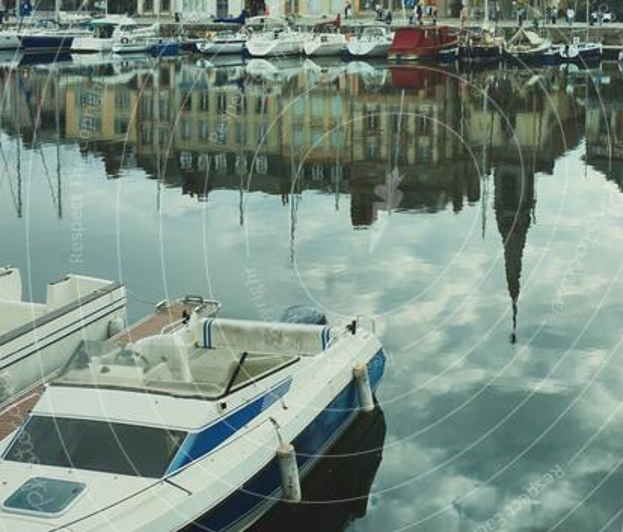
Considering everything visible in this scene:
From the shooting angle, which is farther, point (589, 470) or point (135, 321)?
point (135, 321)

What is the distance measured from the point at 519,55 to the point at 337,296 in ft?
160

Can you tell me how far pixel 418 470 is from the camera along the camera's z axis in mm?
10640

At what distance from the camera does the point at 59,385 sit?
9367 mm

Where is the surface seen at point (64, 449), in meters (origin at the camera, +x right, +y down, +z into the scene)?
(-1.80, 1.34, 8.86)

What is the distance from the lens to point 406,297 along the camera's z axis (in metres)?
15.8

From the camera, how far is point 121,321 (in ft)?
44.3

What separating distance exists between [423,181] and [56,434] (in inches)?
727

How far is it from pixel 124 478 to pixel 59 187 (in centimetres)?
1714

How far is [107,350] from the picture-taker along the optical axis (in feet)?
33.3

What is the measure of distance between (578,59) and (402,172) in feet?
125

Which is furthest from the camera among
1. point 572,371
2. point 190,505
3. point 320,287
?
point 320,287

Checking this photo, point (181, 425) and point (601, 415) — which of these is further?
point (601, 415)

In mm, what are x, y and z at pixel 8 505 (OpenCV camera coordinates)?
(-2068, 1639, 8342)

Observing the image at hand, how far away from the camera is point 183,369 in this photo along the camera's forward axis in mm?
10230

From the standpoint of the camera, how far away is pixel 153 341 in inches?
421

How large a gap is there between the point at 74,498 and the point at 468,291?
335 inches

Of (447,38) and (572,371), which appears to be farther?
(447,38)

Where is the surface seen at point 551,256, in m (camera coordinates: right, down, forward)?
(3.69, -0.14, 18.25)

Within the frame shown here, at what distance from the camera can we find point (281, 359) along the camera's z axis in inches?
425

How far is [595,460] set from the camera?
34.4 feet

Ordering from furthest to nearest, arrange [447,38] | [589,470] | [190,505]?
1. [447,38]
2. [589,470]
3. [190,505]

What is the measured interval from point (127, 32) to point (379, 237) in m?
53.1
